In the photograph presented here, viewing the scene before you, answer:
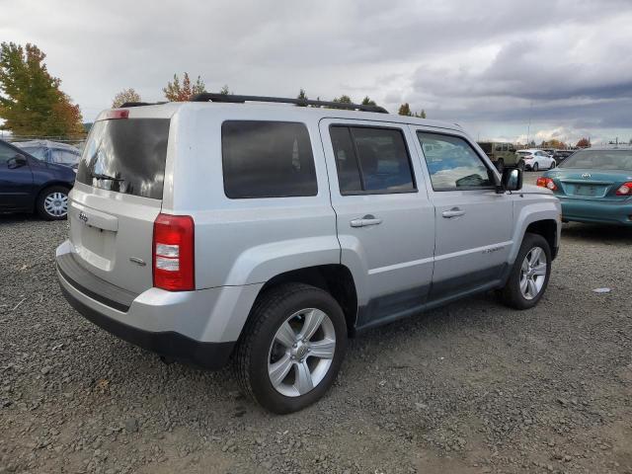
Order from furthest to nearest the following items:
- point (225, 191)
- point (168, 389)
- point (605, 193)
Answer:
point (605, 193) → point (168, 389) → point (225, 191)

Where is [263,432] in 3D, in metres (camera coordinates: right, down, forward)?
(-0.30, 1.12, 2.84)

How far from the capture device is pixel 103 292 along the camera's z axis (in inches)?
110

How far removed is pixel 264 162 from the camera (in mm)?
2830

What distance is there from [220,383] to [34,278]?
3121mm

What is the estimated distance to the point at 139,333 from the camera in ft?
8.47

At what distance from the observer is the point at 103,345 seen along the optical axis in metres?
3.80

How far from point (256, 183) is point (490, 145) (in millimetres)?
36885

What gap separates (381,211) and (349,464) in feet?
5.10

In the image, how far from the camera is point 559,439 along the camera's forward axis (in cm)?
279

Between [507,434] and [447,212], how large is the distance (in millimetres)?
1596

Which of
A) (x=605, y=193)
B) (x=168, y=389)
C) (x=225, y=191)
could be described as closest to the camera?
(x=225, y=191)

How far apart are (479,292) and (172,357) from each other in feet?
9.19

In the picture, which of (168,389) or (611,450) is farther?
(168,389)

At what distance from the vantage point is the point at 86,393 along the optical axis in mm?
3156

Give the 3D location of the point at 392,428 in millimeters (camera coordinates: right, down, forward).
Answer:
(450, 1125, 2898)

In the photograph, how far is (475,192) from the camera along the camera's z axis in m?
4.09

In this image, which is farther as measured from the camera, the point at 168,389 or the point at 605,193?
the point at 605,193

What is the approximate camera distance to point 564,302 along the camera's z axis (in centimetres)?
509

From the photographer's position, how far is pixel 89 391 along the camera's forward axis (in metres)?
3.18

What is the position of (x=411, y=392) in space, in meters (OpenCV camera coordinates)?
(0.64, 1.04, 3.29)

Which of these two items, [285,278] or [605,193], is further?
[605,193]

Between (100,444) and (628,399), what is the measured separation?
326cm
